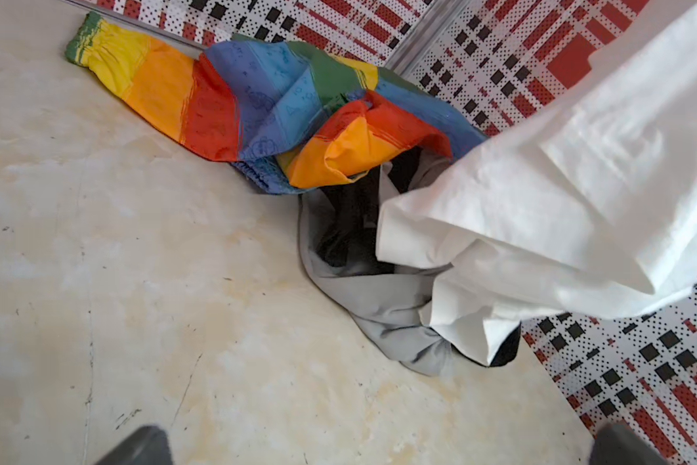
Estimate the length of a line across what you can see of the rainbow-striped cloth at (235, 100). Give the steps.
True size ≈ 31.8 cm
Edge pixels: (67, 47), (399, 153)
Apparent size = √((399 - 67)² + (153 - 47)²) = 349 px
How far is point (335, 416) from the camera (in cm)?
35.5
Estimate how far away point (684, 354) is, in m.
0.642
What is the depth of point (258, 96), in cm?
50.1
